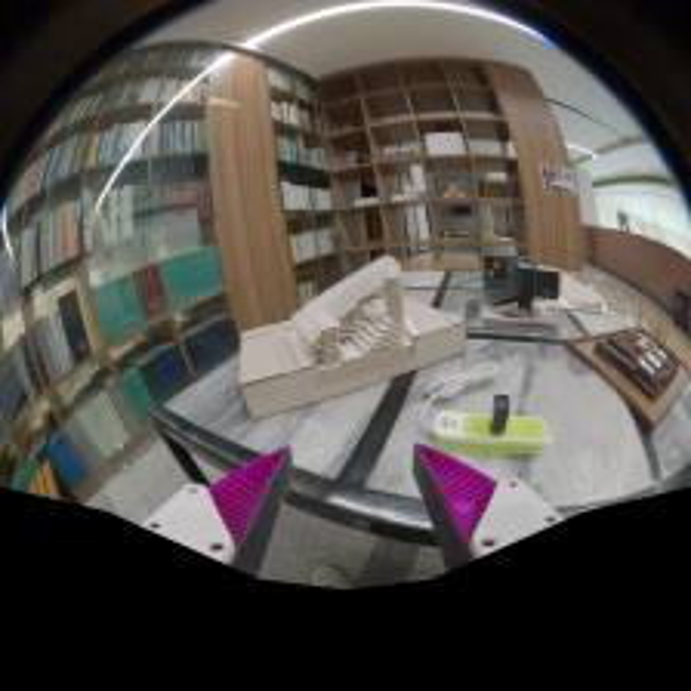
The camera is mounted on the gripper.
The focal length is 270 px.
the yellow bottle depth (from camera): Not visible.
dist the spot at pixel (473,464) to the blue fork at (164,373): Can't see any blue fork.
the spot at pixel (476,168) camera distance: 2.546 meters.
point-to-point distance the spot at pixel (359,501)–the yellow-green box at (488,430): 0.225 meters.
